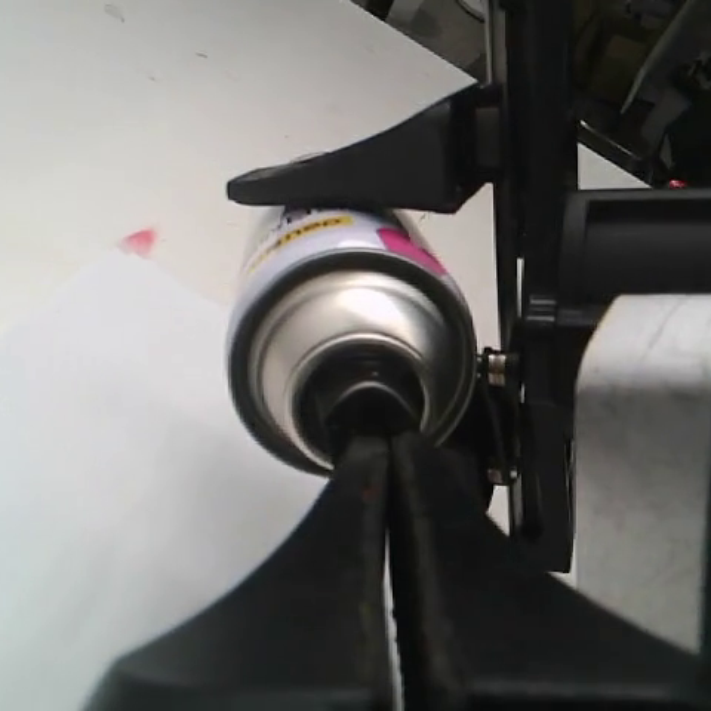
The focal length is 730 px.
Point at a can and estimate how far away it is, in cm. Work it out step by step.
Location: (347, 307)
Endpoints: (228, 339), (474, 339)
Apparent size = 474 - 228 = 246 px
Real size ≈ 5.7 cm
Distance from the camera = focal length × real size / apparent size = 730 × 5.7 / 246 = 16.9 cm
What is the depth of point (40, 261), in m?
0.36
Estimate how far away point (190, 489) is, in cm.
30.9
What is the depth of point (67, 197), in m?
0.40
